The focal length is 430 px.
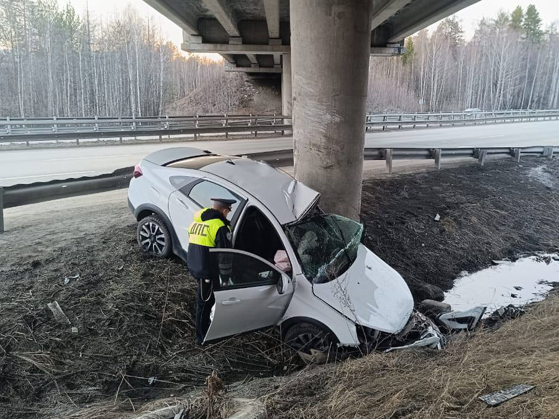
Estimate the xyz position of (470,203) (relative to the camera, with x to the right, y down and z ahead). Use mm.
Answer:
(5524, -162, 12053)

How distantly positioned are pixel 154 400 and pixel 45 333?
165 centimetres

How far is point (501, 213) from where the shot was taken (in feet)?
40.0

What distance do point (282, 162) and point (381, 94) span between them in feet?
168

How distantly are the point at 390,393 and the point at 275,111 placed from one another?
52.0 m

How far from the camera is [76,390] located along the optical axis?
166 inches

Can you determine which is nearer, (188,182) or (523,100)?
(188,182)

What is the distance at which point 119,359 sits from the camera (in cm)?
475

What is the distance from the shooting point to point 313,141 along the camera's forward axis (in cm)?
759

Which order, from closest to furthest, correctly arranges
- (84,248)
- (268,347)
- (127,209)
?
(268,347)
(84,248)
(127,209)

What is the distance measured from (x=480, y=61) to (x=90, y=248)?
231 ft

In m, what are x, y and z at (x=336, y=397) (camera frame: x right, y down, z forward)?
(0.43, 1.40, 3.16)

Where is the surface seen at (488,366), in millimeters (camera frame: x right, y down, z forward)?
(1731, 1301, 3444)

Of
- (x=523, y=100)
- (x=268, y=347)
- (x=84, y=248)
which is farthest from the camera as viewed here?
(x=523, y=100)

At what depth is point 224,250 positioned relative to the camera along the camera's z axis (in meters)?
4.40

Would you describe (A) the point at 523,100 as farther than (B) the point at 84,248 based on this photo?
Yes

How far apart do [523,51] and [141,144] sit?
69.1 meters

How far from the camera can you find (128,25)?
163 ft

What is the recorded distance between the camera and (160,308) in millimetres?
5575

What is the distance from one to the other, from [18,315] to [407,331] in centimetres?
436

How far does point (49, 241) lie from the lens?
6.82 meters

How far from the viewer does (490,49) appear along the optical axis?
6481cm

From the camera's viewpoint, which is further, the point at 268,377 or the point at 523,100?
the point at 523,100
